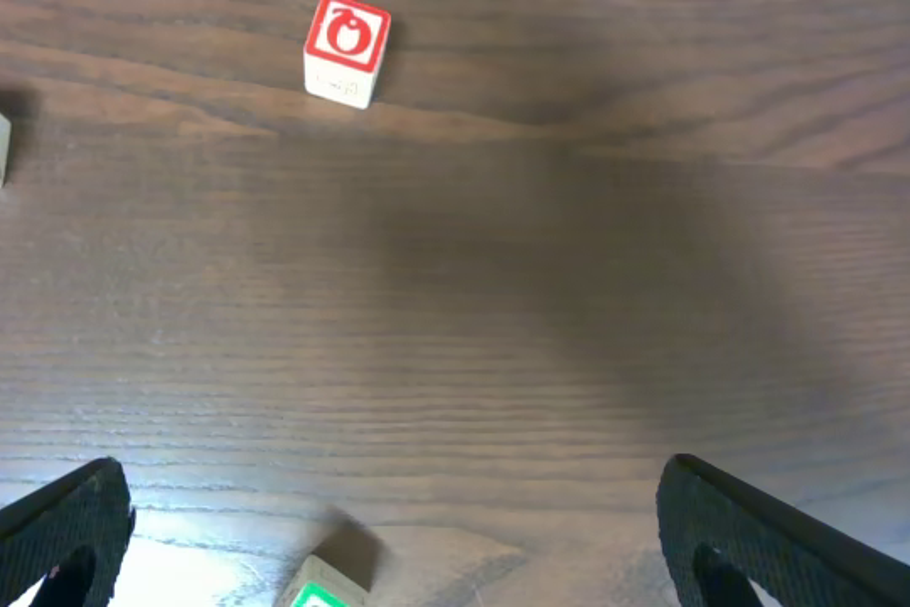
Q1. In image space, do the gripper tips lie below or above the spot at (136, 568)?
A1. above

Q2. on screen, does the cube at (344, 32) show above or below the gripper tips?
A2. above

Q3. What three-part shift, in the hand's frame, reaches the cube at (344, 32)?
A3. left by 0.018 metres / up by 0.078 metres / forward by 0.174 metres

